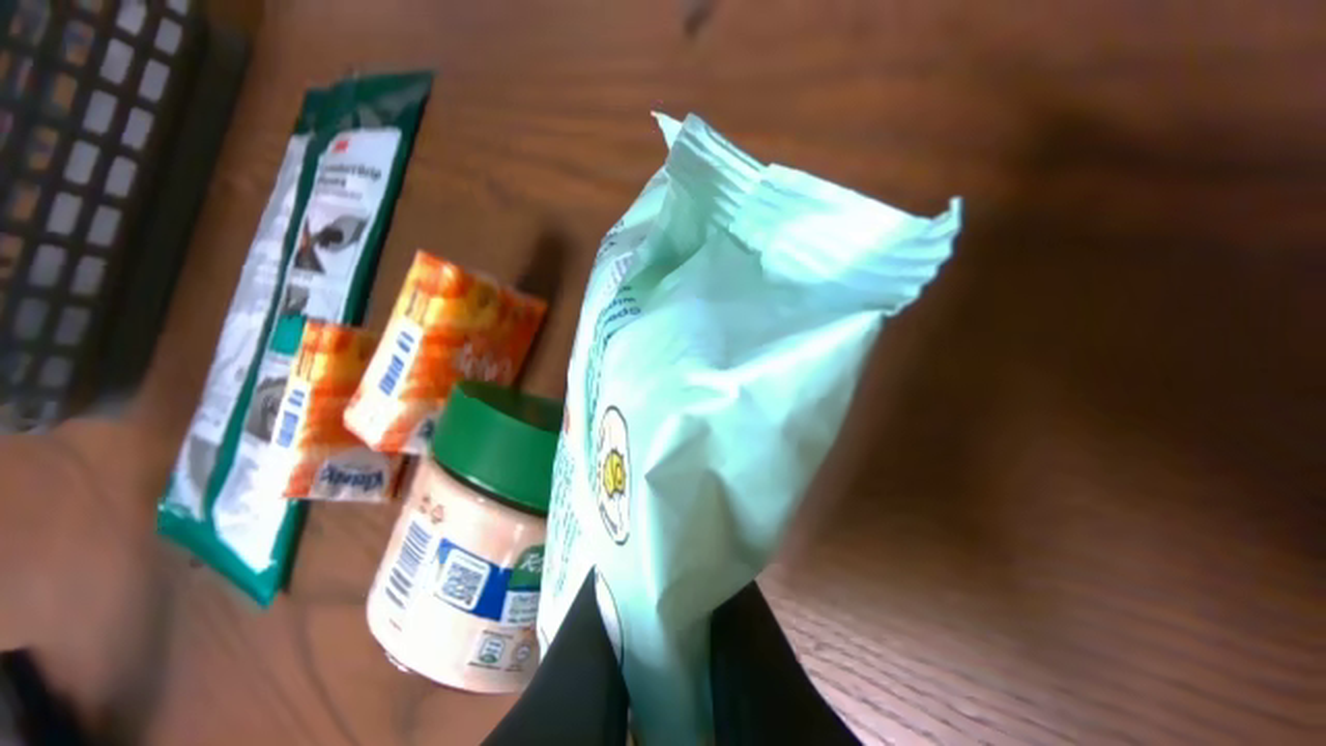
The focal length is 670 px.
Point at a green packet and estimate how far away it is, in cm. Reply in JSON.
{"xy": [311, 266], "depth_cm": 37.0}
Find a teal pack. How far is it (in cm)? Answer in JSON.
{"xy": [670, 485], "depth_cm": 7.2}
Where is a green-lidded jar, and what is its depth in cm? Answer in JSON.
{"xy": [452, 597], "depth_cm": 19.3}
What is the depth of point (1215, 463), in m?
0.155
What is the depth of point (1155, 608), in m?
0.155
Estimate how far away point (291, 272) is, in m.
0.378
